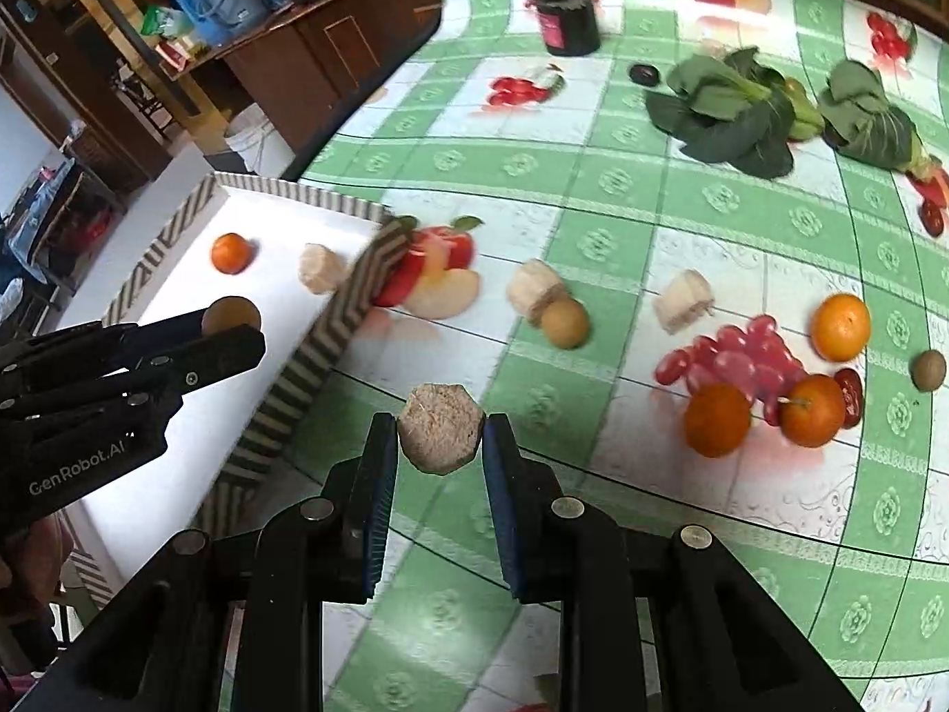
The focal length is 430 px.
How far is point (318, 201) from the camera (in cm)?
28.5
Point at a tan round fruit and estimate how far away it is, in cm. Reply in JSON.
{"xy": [564, 323], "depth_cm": 18.7}
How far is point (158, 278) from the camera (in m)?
0.332
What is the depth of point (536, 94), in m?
0.316
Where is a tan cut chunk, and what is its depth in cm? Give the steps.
Location: (441, 419)
Edges: (438, 474), (442, 385)
Apparent size = √((442 − 438)² + (474 − 385)²) = 89 px
Actual size ≈ 2.6 cm
Depth = focal length × actual size ÷ apparent size = 430 × 2.6 ÷ 89 = 12.6 cm
